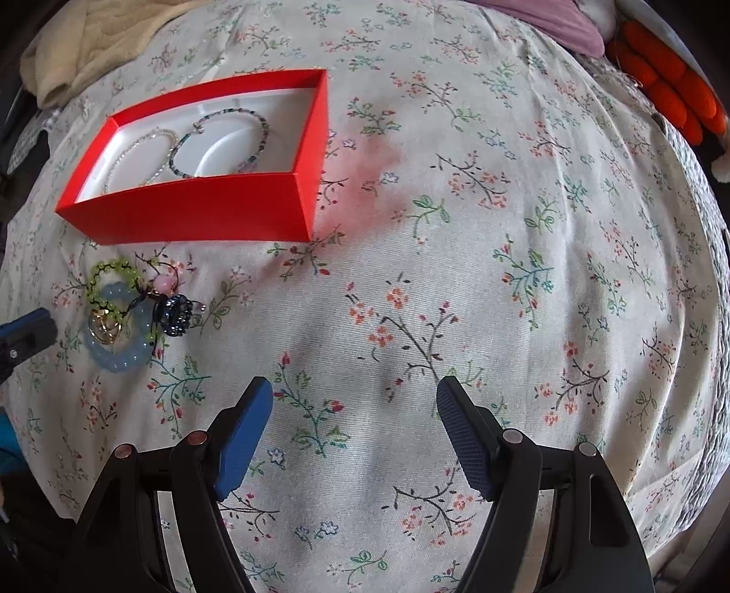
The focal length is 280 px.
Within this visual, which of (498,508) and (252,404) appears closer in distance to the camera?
(498,508)

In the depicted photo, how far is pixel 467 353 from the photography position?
0.14 m

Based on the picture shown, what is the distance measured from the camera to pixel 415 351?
0.14 meters

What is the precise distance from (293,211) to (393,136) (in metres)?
0.10

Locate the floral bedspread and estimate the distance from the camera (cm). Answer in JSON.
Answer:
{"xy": [456, 274], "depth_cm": 14.3}

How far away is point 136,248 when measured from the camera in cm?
14.7

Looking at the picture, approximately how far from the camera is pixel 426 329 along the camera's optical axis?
0.452ft

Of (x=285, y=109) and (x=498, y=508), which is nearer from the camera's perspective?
(x=498, y=508)

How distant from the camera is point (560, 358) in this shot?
0.448ft

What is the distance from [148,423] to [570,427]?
254 mm

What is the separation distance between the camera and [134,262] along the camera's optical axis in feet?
0.48

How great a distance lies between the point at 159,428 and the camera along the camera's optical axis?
0.12 m

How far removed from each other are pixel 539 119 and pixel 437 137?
0.12 metres

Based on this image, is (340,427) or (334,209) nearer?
(340,427)

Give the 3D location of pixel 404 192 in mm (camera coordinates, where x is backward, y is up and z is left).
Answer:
(-155, 69, -28)

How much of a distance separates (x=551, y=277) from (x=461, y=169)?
0.09 metres

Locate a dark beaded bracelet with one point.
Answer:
(219,142)

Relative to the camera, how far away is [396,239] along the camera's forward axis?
0.472 ft

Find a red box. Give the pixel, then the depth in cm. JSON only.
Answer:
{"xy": [196, 215], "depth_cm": 12.2}

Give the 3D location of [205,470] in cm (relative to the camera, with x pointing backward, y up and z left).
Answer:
(-6.0, -4.5, 4.2)
